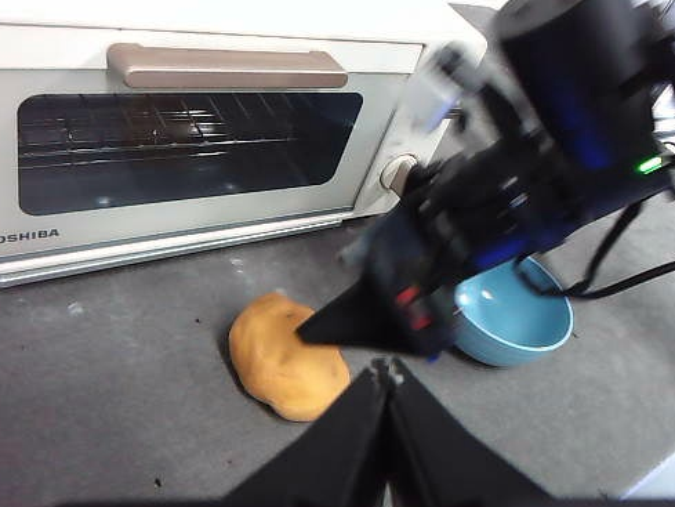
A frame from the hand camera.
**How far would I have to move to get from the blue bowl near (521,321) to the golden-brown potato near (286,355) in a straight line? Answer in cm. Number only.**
23.2

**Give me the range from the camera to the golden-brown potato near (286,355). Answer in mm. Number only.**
399

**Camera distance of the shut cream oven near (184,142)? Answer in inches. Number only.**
16.1

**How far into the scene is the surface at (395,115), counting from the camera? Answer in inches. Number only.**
18.8

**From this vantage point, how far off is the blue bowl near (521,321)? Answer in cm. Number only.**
53.2

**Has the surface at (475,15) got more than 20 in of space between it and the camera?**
yep

